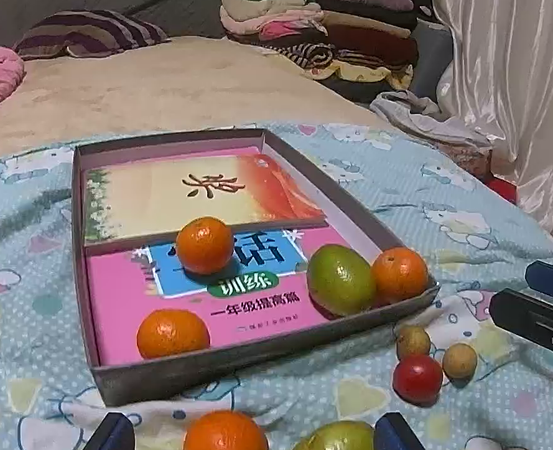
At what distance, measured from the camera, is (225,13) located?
1776mm

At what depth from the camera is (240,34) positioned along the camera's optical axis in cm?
167.0

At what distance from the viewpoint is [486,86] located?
153.7cm

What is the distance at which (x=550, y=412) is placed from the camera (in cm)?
19.5

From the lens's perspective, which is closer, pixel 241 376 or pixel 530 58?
pixel 241 376

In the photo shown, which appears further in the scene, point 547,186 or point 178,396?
point 547,186

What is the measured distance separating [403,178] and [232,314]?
33.5cm

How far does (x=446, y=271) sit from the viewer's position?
30.8cm

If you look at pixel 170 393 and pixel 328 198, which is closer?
pixel 170 393

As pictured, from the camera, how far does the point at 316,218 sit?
339mm

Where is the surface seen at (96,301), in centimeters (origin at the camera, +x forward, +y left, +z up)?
(22.6, 11.7, -4.6)

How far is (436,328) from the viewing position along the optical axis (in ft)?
0.802

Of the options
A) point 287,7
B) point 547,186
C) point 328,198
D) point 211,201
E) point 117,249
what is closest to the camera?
point 117,249

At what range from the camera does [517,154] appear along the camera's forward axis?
4.683 ft

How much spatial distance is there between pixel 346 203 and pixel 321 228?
0.108ft

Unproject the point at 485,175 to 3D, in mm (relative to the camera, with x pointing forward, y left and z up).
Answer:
(1426, -862, 251)

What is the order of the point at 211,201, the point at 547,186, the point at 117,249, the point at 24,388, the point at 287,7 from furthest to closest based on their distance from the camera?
the point at 287,7 → the point at 547,186 → the point at 211,201 → the point at 117,249 → the point at 24,388

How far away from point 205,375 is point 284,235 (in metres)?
0.161

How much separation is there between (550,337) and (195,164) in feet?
1.153

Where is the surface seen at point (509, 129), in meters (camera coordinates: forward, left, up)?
(1.459, -1.026, 0.486)

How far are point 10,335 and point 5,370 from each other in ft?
0.078

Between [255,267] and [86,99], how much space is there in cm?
58.8

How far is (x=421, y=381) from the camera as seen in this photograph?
0.628 feet
